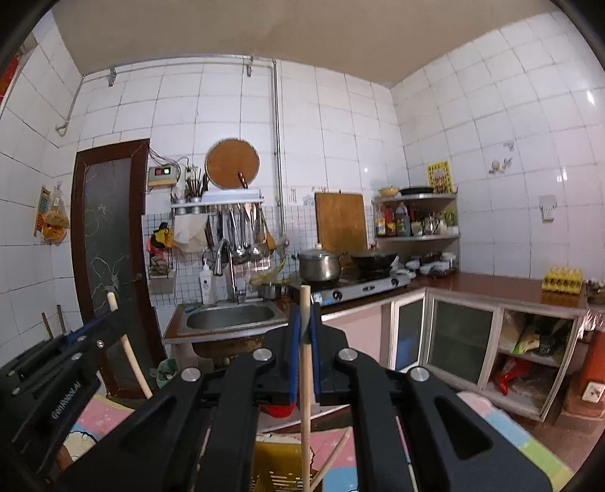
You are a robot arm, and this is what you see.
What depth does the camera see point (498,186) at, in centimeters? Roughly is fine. 123 centimeters.
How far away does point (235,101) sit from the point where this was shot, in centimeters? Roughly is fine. 144 centimeters.
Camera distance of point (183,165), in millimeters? 1317 millimeters.
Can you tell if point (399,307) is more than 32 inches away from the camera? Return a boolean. True
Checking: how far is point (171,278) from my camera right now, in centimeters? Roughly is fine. 133 centimeters.
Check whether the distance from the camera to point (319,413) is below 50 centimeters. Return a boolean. False
